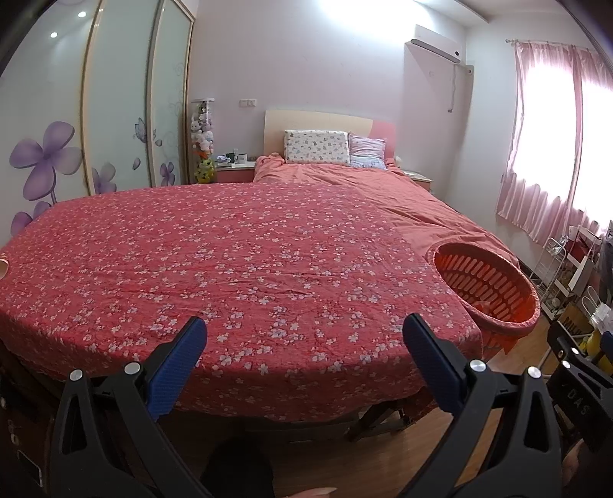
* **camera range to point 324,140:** 2.2 m
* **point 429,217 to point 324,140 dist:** 1.4 m
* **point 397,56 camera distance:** 2.0 m
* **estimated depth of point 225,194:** 0.6 m
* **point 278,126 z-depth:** 2.2 m
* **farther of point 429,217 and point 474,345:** point 429,217
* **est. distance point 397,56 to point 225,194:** 2.9 m
